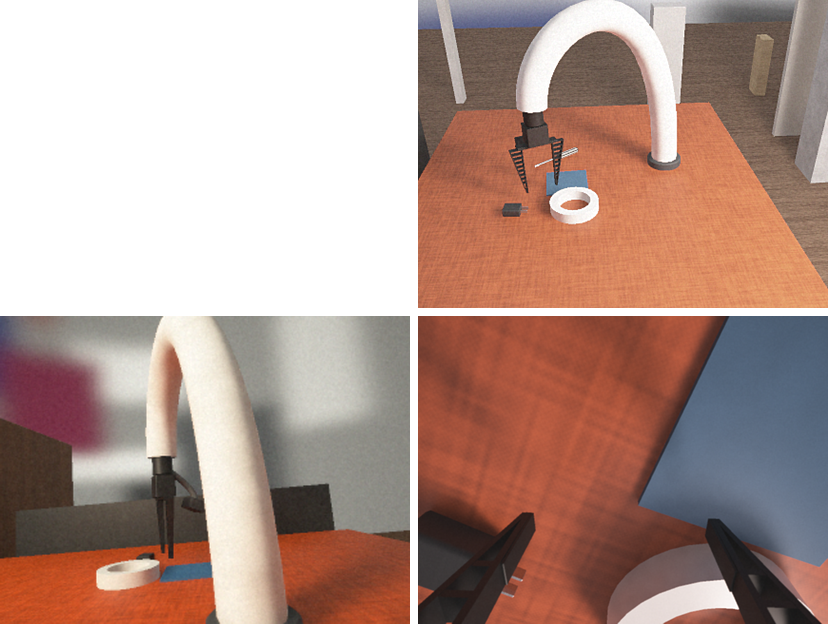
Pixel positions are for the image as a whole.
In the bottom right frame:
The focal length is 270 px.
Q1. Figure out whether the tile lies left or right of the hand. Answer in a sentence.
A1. It's right for the tile.

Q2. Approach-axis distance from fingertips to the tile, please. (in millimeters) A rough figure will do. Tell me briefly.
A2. 19 mm in the pointing direction.

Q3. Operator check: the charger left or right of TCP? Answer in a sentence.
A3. That's left.

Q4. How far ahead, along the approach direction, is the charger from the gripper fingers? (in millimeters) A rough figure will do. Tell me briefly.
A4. 5 mm forward.

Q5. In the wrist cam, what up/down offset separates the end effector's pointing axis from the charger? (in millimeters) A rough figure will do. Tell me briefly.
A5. 18 mm down in the tool frame.

